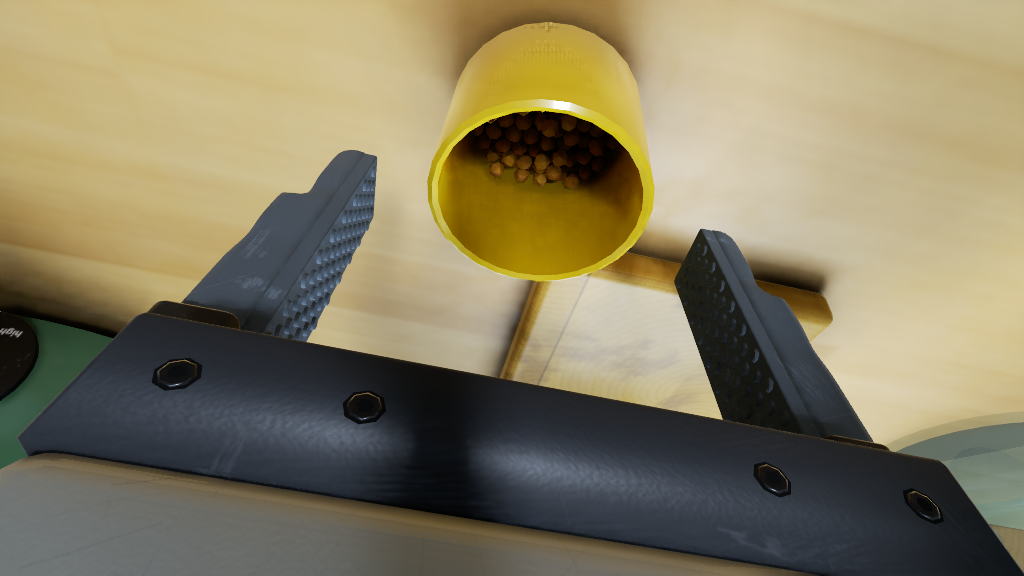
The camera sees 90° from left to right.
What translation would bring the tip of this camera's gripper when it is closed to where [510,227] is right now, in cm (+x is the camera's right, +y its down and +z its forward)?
(-0.7, -0.3, 3.6)

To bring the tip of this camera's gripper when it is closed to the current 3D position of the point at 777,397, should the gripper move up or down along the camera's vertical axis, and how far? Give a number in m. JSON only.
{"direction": "down", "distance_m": 0.040}

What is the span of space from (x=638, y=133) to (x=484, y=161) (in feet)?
0.24

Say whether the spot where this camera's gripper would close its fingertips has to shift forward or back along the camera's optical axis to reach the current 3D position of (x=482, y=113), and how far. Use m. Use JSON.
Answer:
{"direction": "back", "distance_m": 0.020}

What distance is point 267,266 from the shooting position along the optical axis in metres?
0.09

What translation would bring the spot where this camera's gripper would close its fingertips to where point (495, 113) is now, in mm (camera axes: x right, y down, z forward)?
(-11, -25, -21)

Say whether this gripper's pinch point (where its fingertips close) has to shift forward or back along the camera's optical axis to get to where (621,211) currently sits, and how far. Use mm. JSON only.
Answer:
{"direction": "forward", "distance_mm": 19}

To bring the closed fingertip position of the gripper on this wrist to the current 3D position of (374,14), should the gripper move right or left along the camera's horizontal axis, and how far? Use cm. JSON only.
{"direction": "left", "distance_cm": 5.3}

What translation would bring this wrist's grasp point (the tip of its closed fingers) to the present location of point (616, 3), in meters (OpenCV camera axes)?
(0.027, -0.072, 0.014)

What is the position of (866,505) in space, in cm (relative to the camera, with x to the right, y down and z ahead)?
(4.4, 2.7, 6.4)

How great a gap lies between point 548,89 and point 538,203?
0.232ft

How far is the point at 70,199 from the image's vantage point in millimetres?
249

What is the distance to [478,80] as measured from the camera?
14.7 cm

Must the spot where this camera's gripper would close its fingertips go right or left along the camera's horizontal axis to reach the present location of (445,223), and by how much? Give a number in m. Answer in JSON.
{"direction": "left", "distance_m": 0.027}

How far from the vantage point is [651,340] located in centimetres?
26.0

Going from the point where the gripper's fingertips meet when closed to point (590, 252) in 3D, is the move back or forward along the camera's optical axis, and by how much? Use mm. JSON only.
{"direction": "forward", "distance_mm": 21}

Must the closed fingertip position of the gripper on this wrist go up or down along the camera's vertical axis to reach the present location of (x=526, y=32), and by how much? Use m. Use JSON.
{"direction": "up", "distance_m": 0.058}

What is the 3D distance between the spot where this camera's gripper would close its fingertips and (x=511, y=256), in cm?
2.9

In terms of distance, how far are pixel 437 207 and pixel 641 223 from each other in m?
0.06

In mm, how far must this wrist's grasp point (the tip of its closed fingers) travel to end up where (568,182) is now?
54
